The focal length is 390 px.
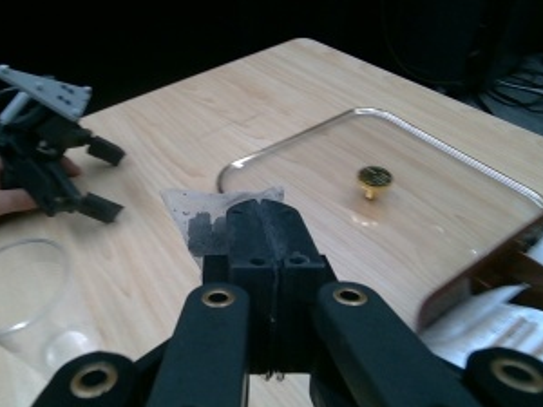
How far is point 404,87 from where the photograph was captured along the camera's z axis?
569 mm

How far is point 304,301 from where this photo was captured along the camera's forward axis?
8.2cm

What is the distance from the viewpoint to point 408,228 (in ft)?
1.25

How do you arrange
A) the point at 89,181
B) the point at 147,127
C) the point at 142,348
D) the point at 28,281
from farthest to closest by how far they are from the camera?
the point at 147,127
the point at 89,181
the point at 142,348
the point at 28,281

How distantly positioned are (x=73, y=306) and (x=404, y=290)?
0.25m

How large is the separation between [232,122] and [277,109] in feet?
0.21

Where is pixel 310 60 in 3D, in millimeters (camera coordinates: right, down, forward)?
(60, -228, 638)

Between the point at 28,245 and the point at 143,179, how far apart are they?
0.641ft

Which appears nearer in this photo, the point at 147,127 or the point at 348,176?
the point at 348,176

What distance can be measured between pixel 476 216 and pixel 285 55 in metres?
0.41

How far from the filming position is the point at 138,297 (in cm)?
32.4

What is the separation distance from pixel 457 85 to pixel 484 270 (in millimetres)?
1585

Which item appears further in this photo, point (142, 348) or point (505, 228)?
point (505, 228)

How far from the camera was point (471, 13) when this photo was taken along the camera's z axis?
1.49 m

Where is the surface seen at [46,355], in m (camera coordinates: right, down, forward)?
(-0.146, 0.099, 0.238)

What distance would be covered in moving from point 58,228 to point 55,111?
0.399 feet

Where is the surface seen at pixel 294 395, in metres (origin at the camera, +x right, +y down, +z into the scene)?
(0.015, 0.131, 0.271)

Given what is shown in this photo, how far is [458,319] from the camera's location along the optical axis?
0.27 metres

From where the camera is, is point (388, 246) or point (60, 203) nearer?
point (60, 203)

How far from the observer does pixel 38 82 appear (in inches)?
12.06

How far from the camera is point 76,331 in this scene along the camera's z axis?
0.25 meters

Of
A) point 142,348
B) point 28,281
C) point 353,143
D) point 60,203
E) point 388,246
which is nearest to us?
point 28,281

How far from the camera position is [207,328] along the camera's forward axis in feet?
0.20
